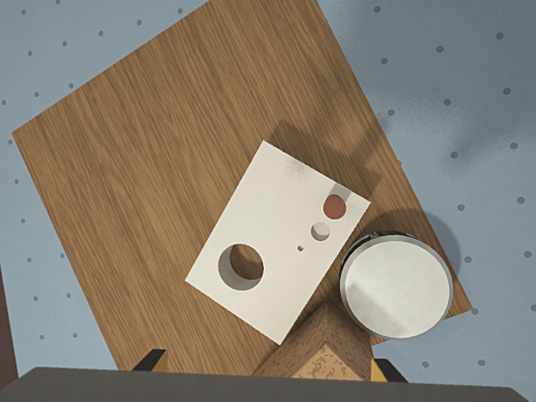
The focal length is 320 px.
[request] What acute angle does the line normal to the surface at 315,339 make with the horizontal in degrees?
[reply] 0
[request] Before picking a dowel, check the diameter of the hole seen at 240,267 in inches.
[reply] 1.6
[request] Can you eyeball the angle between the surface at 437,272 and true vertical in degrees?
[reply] 90
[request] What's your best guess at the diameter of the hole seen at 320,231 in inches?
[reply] 0.6
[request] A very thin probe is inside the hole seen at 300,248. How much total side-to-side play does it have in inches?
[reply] 0.2
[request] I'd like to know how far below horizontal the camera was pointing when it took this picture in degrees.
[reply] 78
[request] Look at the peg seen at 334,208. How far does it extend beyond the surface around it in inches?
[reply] 2.3
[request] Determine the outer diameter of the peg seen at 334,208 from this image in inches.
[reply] 0.6
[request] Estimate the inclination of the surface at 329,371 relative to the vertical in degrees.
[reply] 90
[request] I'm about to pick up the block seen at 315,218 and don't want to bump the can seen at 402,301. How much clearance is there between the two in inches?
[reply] 0.3
